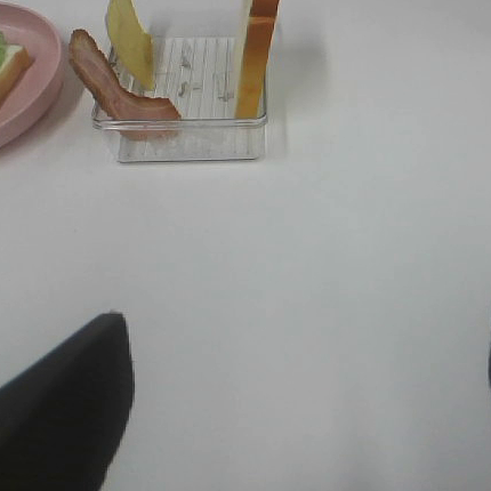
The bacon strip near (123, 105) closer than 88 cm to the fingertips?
yes
